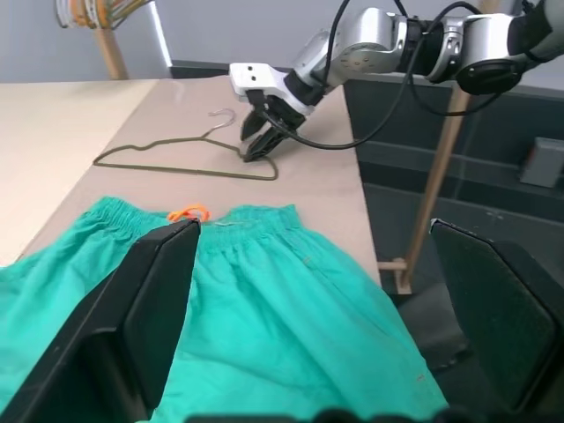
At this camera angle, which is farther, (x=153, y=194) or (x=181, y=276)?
(x=153, y=194)

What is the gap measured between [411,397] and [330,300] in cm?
9.0

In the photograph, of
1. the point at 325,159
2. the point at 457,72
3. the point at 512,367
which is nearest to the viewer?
the point at 512,367

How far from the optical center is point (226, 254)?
0.334 m

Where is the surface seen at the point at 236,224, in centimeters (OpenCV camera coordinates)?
(-4.4, 1.3, 36.1)

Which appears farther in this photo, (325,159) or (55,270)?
(325,159)

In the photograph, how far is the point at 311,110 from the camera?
44.5 cm

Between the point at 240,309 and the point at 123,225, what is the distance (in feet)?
0.494

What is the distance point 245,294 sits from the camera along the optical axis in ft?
0.997

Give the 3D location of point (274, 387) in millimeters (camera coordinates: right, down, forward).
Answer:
(-3, 128, 248)

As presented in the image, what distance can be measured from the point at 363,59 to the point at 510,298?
1.169 ft

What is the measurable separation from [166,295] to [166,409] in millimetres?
216

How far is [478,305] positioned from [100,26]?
72.9cm

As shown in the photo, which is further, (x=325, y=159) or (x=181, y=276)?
(x=325, y=159)

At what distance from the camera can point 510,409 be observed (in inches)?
2.68

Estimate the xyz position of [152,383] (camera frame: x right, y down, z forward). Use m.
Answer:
(-0.025, 0.035, 0.069)

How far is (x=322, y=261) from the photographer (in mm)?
320

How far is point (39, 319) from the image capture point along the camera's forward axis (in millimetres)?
280

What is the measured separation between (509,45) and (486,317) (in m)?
0.369

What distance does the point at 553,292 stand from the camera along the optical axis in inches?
2.49

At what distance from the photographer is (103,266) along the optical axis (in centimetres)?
32.1

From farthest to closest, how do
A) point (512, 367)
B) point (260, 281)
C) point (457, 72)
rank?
point (457, 72)
point (260, 281)
point (512, 367)

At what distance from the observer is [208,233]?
34.6 centimetres
